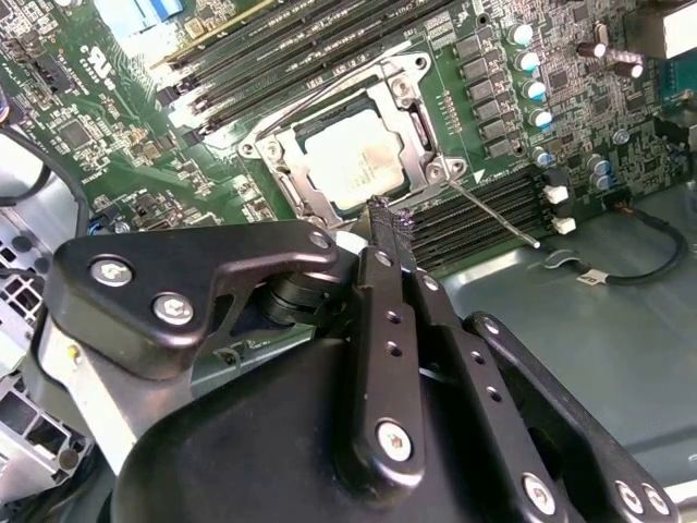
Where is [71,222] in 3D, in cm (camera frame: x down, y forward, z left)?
(-2.2, 25.4, 16.3)

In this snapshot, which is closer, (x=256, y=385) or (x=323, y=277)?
(x=256, y=385)

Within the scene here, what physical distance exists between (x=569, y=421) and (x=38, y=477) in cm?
26.2

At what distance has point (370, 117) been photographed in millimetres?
205

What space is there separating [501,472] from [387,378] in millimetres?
23

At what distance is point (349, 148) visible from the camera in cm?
21.3

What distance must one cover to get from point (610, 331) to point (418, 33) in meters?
0.158

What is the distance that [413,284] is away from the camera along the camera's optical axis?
0.397ft

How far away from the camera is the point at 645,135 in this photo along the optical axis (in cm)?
22.0

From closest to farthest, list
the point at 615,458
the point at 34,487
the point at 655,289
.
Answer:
the point at 615,458 → the point at 655,289 → the point at 34,487

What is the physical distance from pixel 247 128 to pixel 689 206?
215 millimetres

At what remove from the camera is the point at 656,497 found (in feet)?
0.264

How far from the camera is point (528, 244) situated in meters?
0.252

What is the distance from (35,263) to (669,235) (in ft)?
1.144

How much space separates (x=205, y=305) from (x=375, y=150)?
6.09 inches

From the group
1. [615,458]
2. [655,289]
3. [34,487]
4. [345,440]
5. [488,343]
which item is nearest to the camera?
[345,440]

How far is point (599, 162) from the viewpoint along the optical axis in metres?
0.219

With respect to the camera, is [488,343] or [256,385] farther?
[488,343]

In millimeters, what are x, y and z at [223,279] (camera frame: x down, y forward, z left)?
(4, 88, 25)

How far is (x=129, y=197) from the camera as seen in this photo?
233mm

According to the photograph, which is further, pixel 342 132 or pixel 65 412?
pixel 342 132

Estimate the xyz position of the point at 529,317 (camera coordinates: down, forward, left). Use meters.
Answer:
(0.029, 0.216, -0.092)

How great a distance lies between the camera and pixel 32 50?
0.195m
